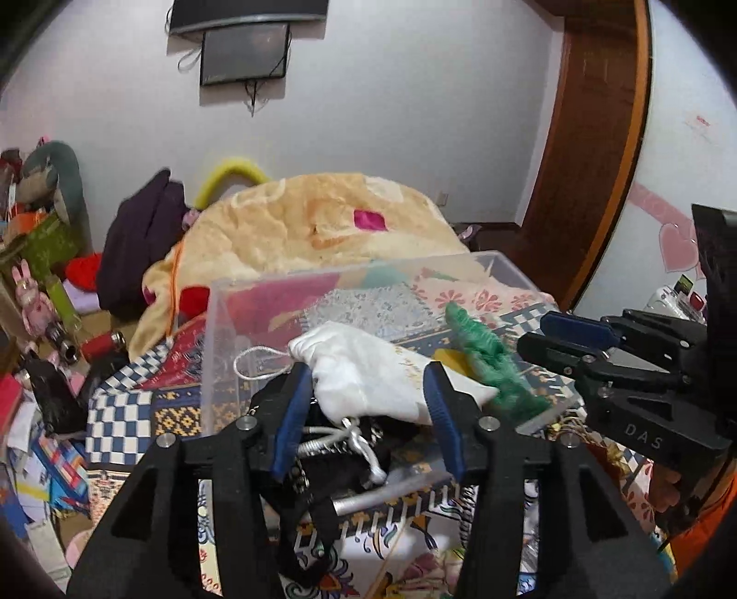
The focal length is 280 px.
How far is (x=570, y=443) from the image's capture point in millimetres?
60

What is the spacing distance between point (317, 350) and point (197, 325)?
10.41 inches

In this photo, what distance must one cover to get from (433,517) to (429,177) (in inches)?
70.85

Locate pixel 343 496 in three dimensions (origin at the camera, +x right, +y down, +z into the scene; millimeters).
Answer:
(-10, 81, 95)

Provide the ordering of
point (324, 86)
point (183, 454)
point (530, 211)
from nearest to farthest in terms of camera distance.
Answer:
point (183, 454)
point (324, 86)
point (530, 211)

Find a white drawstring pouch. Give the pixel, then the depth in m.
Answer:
(369, 368), 0.149 m

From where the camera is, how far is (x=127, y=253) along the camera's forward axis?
49.7cm

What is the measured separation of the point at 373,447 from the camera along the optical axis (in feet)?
0.381

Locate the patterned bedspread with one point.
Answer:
(124,415)

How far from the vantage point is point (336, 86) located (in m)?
1.110

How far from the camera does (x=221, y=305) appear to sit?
0.183 metres

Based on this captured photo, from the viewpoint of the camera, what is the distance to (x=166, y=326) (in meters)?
0.408

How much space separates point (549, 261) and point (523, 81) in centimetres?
140.9

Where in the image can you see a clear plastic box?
[257,294]

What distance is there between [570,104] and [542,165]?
0.597 meters

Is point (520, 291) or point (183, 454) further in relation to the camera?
point (520, 291)

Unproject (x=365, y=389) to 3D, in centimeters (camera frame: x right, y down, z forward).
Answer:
(-0.2, 4.1, 12.3)

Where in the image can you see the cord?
(257, 361)

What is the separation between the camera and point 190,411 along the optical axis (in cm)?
18.0

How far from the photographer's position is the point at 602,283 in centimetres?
102.8

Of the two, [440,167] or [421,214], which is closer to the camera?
[421,214]
